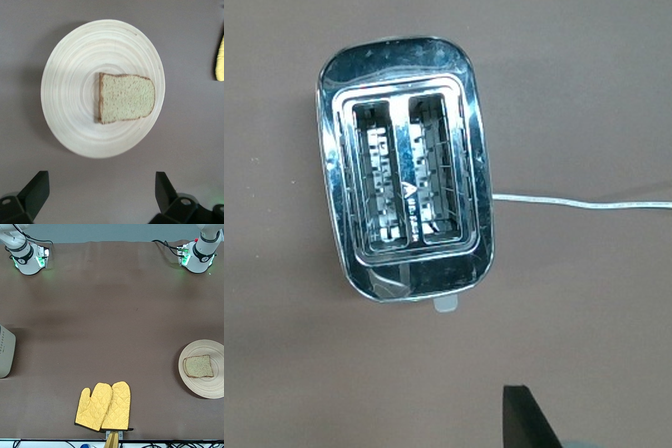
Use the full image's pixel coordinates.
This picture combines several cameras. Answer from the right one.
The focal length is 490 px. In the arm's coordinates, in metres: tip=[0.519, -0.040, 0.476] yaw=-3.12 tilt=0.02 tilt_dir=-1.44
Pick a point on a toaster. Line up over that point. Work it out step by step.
Toaster: at (406, 185)
Going straight down, the gripper lands at: (379, 251)
Gap right in the picture: about 0.026 m
Gap up in the picture: about 0.060 m
Picture right, in the arm's axes = (cos(yaw), sin(yaw)) = (cos(-3.12), sin(-3.12)) = (-1.000, -0.022)
Picture up, in the arm's axes = (-sin(yaw), cos(yaw)) = (0.022, -1.000)
Move = gap right * picture right + gap up * picture up = 0.026 * (-1.000, -0.022) + 0.060 * (0.022, -1.000) = (-0.025, -0.061) m
New position = tip + move = (0.519, -0.040) + (-0.025, -0.061) = (0.494, -0.101) m
Length of the move = sqrt((-0.025)^2 + (-0.061)^2) = 0.066 m
Already lined up (within 0.02 m)? 0.066 >= 0.02, so no
